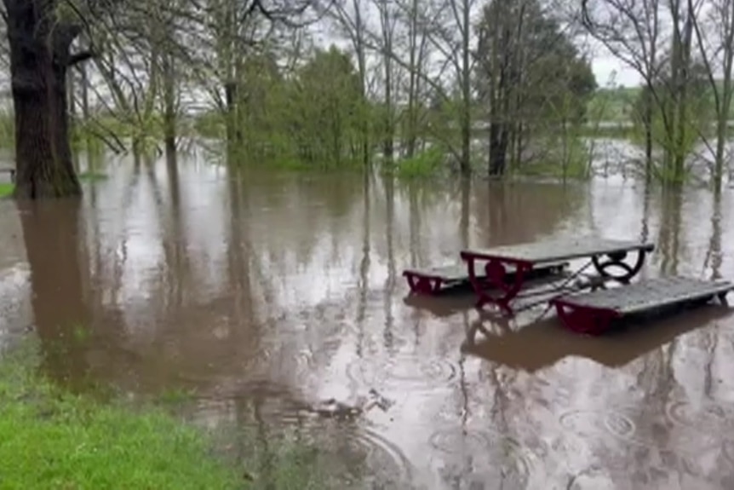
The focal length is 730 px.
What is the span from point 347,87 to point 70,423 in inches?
823

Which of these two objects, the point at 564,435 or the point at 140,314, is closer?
the point at 564,435

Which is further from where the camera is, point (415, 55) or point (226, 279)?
point (415, 55)

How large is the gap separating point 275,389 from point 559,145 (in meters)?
17.2

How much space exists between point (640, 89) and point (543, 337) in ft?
56.4

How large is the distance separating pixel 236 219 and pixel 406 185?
734 cm

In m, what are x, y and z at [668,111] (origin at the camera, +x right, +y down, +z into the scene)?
(8.10, -3.59, 19.50)

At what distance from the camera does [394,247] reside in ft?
30.9

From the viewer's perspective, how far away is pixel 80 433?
138 inches

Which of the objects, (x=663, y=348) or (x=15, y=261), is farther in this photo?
(x=15, y=261)

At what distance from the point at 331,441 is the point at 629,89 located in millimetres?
19855

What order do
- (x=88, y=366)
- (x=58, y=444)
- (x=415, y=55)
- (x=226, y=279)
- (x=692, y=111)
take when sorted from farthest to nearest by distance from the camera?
(x=415, y=55), (x=692, y=111), (x=226, y=279), (x=88, y=366), (x=58, y=444)

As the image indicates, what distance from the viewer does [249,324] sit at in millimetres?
5938

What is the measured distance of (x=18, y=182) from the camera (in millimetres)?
15219

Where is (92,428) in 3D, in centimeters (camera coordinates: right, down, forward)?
(-136, 91, 360)

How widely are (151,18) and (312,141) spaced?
20340mm

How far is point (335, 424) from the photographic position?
3865mm

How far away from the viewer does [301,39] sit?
13359 mm

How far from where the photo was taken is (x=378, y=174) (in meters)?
22.1

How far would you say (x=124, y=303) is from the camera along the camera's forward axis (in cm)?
664

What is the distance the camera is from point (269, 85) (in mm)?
23609

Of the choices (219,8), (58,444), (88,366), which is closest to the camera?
(58,444)

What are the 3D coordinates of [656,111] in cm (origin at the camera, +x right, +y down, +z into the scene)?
(794, -366, 1991)
